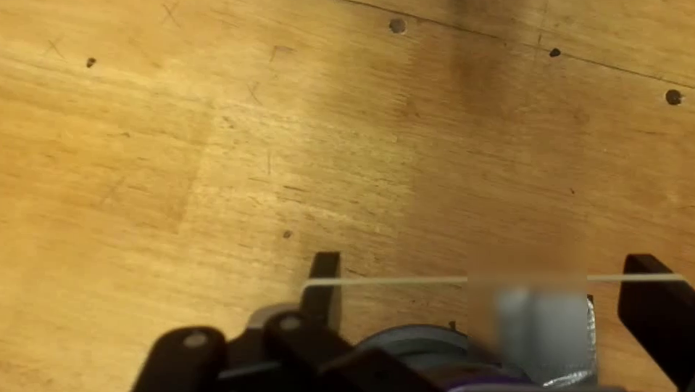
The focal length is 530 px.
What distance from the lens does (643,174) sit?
26.9cm

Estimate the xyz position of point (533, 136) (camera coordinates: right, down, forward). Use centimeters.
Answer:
(9.9, -3.1, 27.6)

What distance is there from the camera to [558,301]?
25.6 cm

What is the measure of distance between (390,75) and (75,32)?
0.172m

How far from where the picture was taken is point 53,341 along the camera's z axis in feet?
0.853

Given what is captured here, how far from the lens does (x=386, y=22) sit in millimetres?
295

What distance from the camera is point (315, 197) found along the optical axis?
0.273m

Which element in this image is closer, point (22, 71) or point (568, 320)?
point (568, 320)

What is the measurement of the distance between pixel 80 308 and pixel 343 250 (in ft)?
0.420

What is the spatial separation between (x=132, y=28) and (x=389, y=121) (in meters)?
0.149

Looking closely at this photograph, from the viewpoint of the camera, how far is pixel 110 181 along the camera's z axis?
27.8 cm

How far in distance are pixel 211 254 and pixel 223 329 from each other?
3.7cm

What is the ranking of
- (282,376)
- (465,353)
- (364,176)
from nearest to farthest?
(282,376) < (465,353) < (364,176)

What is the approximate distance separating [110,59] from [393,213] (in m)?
0.173

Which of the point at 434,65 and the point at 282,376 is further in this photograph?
the point at 434,65

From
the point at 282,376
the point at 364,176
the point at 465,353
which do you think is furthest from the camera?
the point at 364,176

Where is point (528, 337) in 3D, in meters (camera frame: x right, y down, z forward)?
(0.088, 0.068, 0.252)

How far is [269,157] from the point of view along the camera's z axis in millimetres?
278

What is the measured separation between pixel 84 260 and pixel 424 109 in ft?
0.612

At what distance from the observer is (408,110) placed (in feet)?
0.925

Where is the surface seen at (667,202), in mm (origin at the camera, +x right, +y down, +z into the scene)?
(166, 3, 265)

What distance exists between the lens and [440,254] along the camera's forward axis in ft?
0.864
